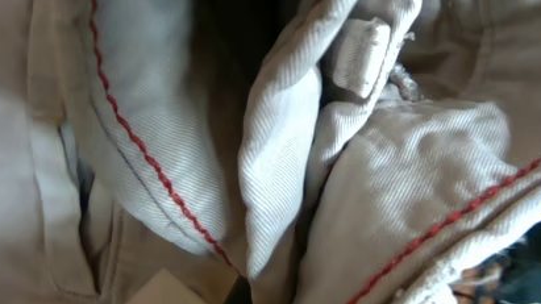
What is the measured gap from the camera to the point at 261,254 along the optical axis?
0.089 meters

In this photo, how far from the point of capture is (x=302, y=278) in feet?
0.298

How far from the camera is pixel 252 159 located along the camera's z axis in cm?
8.5

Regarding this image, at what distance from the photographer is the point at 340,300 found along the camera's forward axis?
0.079m

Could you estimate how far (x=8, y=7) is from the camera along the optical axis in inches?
8.77

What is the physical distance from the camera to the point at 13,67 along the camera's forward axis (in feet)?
0.755
